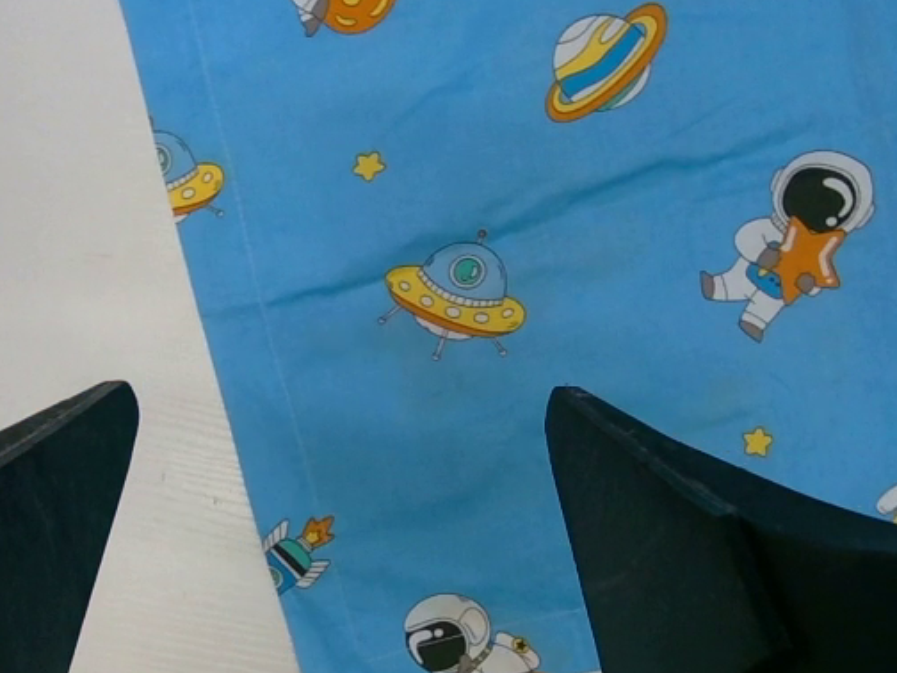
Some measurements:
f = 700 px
| lateral correction for the blue space-print cloth placemat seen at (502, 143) | Right: 0.060 m. |
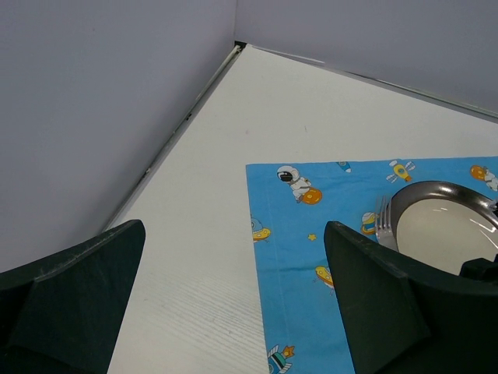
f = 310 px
| lateral correction for the blue space-print cloth placemat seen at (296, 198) | Right: 0.084 m. |
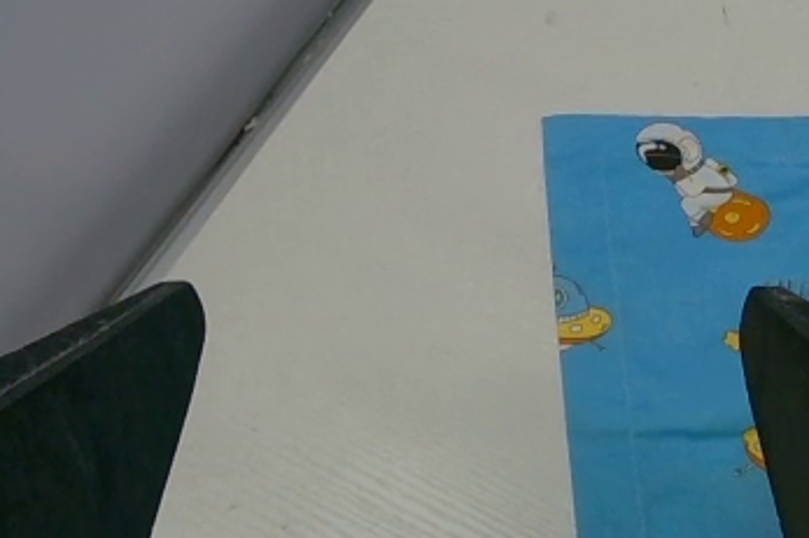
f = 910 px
| lateral correction for the blue space-print cloth placemat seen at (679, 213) | Right: 0.095 m. |
